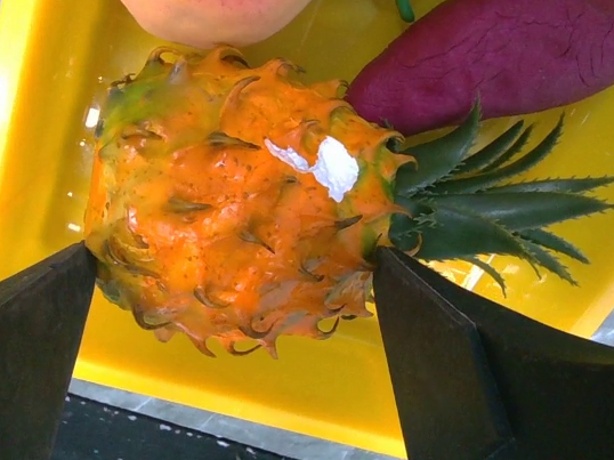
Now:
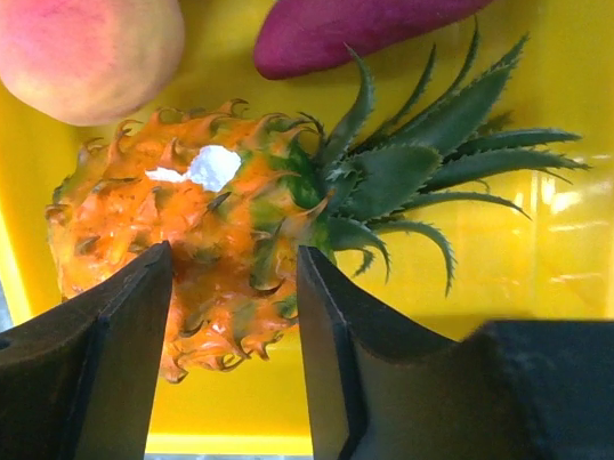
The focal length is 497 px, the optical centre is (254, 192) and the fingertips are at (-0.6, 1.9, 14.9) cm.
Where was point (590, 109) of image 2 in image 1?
[605, 243]
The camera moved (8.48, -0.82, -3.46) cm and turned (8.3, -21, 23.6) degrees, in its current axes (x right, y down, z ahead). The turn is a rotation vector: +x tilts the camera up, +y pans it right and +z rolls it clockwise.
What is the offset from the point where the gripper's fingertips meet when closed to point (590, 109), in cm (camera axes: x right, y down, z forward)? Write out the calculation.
Match in image 1: (605, 243)
Lens distortion: small
With the camera's turn undone = (605, 243) rotated by (-8.3, 21, -23.6) degrees = (998, 92)
Shift in x = 998 - 590 = 408 px
Pixels from centre = 998 - 254 = 744 px
Depth = (focal length * move right - pixels from centre * move ahead) / shift = (497 * 8.48 - 744 * (-3.46)) / 408 = (4214.56 - (-2574.24)) / 408 = 6788.8 / 408 = 16.6 cm
Right of the camera ~ 11.4 cm
Down from the camera ~ -2.8 cm
From the fingertips = (right, down, depth) - fingertips = (11.4, -2.8, 16.6) - (-0.6, 1.9, 14.9) = (12.0, -4.7, 1.7) cm
Between the fingers? no
